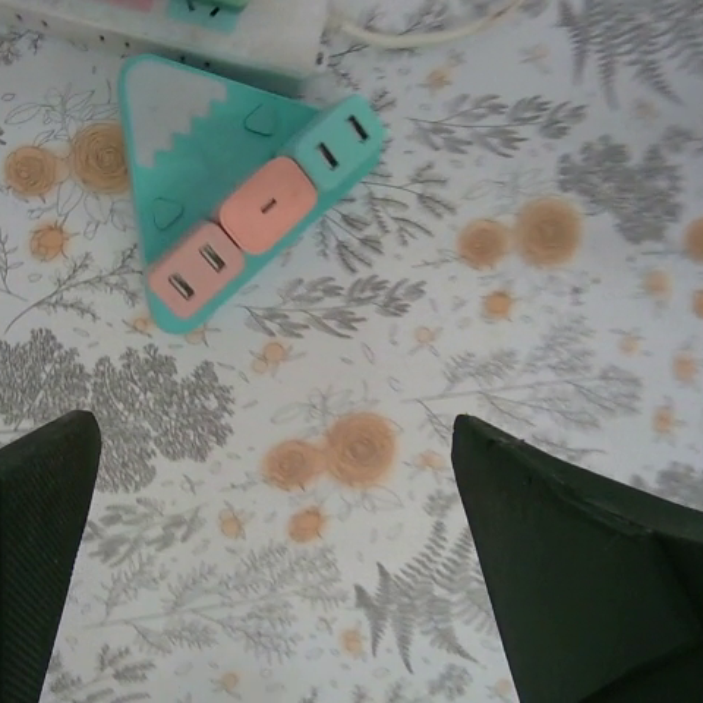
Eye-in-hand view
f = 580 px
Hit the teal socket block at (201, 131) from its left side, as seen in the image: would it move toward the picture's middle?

yes

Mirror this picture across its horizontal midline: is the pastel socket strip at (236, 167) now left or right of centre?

left

